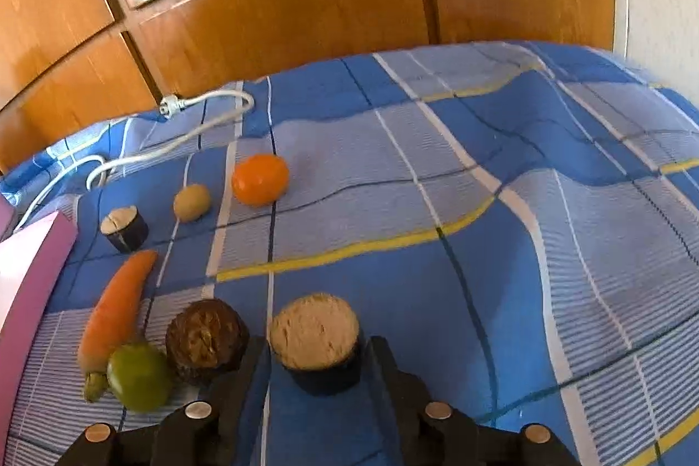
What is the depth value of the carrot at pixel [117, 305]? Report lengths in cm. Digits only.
16.9

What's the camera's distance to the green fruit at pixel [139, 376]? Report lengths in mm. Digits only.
126

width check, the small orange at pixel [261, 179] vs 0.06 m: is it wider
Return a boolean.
False

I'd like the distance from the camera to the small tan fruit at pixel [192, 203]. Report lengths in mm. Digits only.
226

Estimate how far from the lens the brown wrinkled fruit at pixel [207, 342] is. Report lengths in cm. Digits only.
13.7

